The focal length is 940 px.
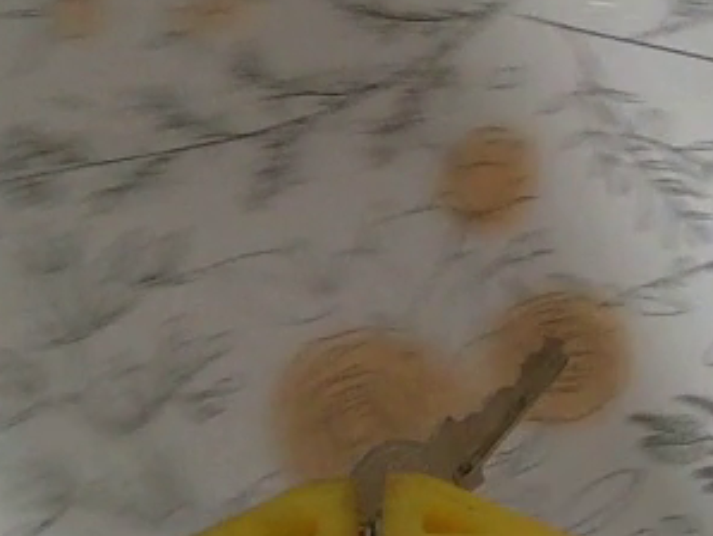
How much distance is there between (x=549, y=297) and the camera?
192 mm

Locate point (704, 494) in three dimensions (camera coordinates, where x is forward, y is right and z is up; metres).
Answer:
(0.193, 0.070, -0.045)

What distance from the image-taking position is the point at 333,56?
7.52 inches

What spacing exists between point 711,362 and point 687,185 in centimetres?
3.6

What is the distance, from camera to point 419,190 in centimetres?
19.2

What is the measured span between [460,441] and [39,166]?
0.103 metres

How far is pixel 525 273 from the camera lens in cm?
19.2

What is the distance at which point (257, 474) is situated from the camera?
0.638 feet

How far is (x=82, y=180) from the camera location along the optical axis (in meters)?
0.193

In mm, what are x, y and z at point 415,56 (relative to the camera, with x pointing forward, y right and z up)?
(191, 12, 44)

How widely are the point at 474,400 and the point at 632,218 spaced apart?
4.9 centimetres

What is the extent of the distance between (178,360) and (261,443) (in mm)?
24

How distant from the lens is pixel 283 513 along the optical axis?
0.277 feet

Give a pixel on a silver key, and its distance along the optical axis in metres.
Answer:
(472, 436), 0.193 metres

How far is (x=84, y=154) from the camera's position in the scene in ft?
0.632
